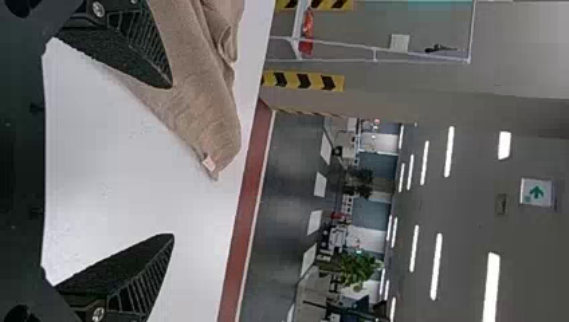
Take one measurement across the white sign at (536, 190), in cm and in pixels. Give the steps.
Actual size ~ 22.6 cm
Opposite edges: (536, 180), (536, 205)
Size in the image = 205 - 180 = 25 px
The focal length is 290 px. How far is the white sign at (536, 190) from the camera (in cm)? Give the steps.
Depth = focal length * actual size / size in the image = 290 * 22.6 / 25 = 262.2 cm
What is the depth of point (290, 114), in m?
3.886
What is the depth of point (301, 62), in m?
2.263
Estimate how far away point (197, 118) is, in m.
0.391
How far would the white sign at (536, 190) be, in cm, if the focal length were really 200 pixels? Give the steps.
Depth = focal length * actual size / size in the image = 200 * 22.6 / 25 = 180.8 cm
